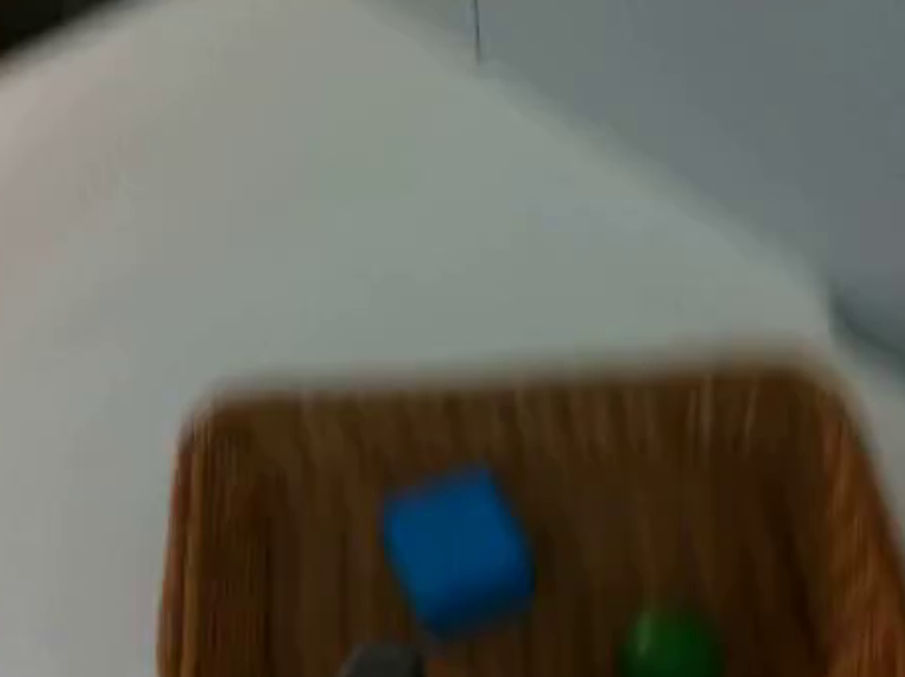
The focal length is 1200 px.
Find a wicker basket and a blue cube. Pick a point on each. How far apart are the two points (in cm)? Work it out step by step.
Wicker basket: pixel (713, 491), depth ≈ 55.6 cm
Blue cube: pixel (454, 545), depth ≈ 49.0 cm
Gap in the image plane ≈ 11.9 cm
Depth gap = 55.6 - 49.0 = 6.6 cm
Straight-line distance = √(gap in the image plane² + depth gap²) = √(11.9² + 6.6²) = 13.6 cm
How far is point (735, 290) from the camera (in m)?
0.646
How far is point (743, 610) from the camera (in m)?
0.520
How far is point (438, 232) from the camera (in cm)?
68.4
